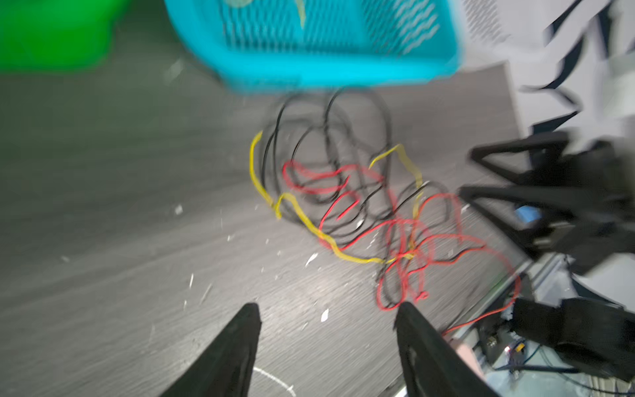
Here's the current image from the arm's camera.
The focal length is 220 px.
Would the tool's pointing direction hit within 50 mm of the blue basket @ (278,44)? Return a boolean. false
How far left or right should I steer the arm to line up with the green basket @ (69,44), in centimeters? I'd say 14.8 cm left.
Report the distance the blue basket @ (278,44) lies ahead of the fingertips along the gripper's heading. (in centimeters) 21.9 cm ahead.
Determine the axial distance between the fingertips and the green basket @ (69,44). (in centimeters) 8.9 cm ahead.
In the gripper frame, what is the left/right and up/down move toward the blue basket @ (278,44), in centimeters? Go 4.8 cm left and 11.2 cm up.
